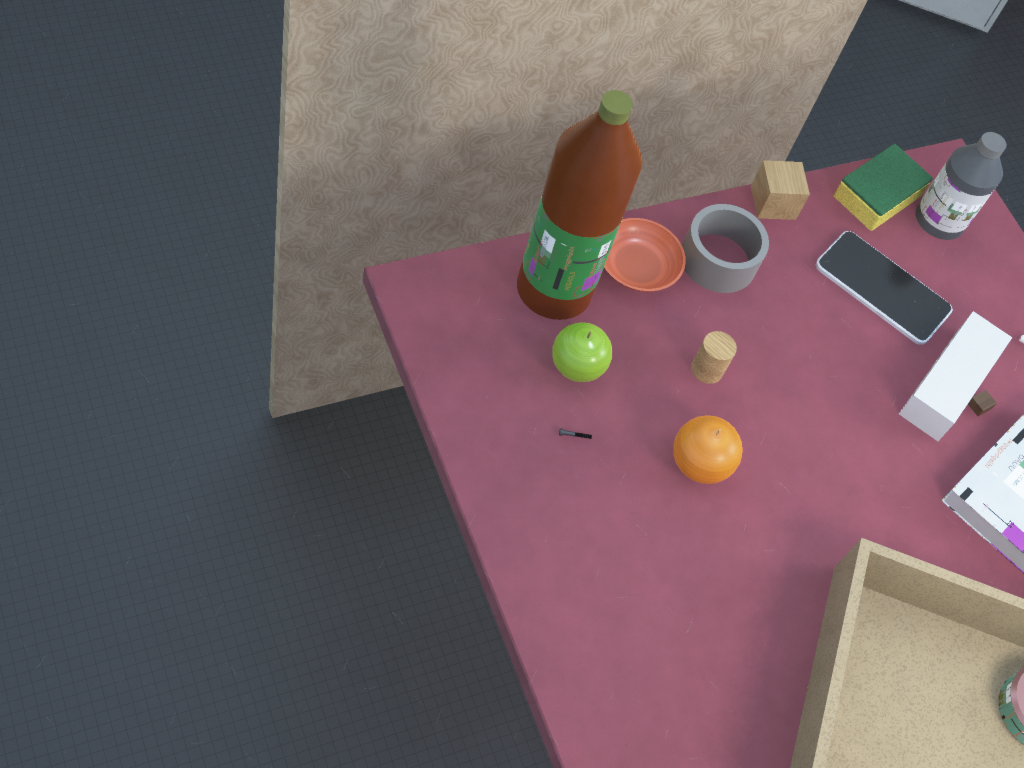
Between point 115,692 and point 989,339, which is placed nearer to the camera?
point 989,339

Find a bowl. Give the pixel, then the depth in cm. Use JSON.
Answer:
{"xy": [645, 256], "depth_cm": 163.3}

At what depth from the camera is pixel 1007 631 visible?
143.9 centimetres

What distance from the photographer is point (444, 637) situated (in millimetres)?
2207

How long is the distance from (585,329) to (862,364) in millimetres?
344

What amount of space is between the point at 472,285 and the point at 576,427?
8.15 inches

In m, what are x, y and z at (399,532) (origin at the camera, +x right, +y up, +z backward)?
(-0.183, -0.242, -2.286)

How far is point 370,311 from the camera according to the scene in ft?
7.146

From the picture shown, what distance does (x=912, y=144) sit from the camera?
9.618 feet

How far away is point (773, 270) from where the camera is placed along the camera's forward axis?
1659 millimetres

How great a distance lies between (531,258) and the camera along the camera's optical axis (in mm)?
1516

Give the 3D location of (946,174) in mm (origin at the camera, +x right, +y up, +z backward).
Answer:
(516, 249, -1665)

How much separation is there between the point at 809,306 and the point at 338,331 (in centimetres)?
83.1

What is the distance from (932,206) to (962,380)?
250 millimetres

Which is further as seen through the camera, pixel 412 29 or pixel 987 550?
pixel 412 29

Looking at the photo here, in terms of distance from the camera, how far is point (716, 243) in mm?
1666

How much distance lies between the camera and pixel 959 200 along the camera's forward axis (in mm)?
1667
